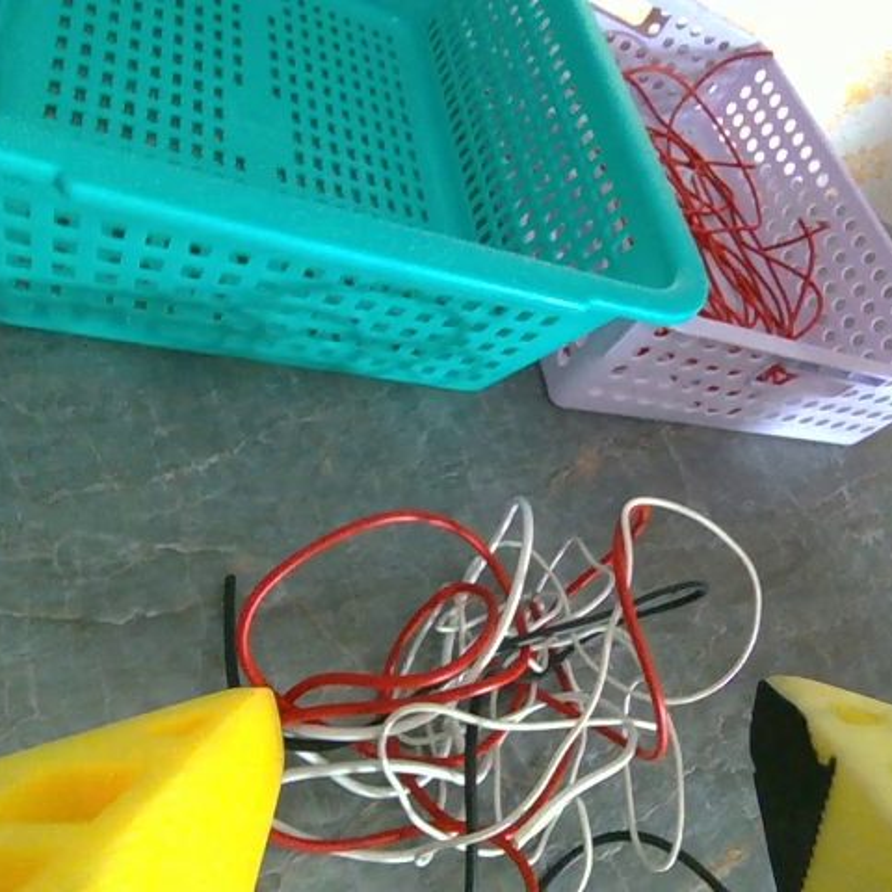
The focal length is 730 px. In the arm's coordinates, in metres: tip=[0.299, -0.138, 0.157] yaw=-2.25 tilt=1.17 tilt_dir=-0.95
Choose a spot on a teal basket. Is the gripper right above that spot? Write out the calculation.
Teal basket: at (404, 190)
Going straight down, the gripper lands at: (238, 860)
Gap right in the image ≈ 0.014 m
Gap up in the image ≈ 0.301 m
Image right, in the arm's axes = (cos(yaw), sin(yaw)) = (cos(-2.25), sin(-2.25)) = (-0.628, -0.778)
Image up, in the arm's axes = (-sin(yaw), cos(yaw)) = (0.778, -0.628)
Move = gap right * image right + gap up * image up = 0.014 * (-0.628, -0.778) + 0.301 * (0.778, -0.628) = (0.225, -0.200) m
Goal = tip + move = (0.299, -0.138) + (0.225, -0.200) = (0.524, -0.338) m
Distance to move = sqrt(0.225^2 + (-0.200)^2) = 0.301 m
Lined up (within 0.02 m)? 0.301 >= 0.02, so no
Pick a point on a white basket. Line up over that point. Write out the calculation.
White basket: at (872, 376)
Going straight down, the gripper lands at: (238, 860)
Gap right in the image ≈ 0.232 m
Gap up in the image ≈ 0.209 m
Image right, in the arm's axes = (cos(yaw), sin(yaw)) = (cos(-2.25), sin(-2.25)) = (-0.628, -0.778)
Image up, in the arm's axes = (-sin(yaw), cos(yaw)) = (0.778, -0.628)
Move = gap right * image right + gap up * image up = 0.232 * (-0.628, -0.778) + 0.209 * (0.778, -0.628) = (0.017, -0.312) m
Goal = tip + move = (0.299, -0.138) + (0.017, -0.312) = (0.316, -0.450) m
Distance to move = sqrt(0.017^2 + (-0.312)^2) = 0.312 m
Lined up before moving (within 0.02 m)? 0.312 >= 0.02, so no
